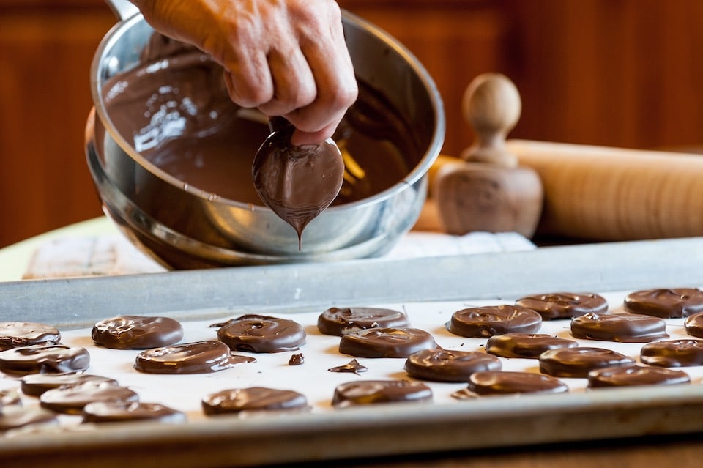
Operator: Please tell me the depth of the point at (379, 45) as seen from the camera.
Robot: 83.9 cm
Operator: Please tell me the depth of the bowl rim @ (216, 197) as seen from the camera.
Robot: 72.0 cm
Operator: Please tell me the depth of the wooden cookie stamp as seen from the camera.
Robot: 95.0 cm
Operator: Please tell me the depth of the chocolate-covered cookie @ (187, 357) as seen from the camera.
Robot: 61.0 cm
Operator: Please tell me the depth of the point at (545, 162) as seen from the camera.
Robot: 98.5 cm
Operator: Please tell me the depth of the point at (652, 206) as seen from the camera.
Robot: 89.2 cm
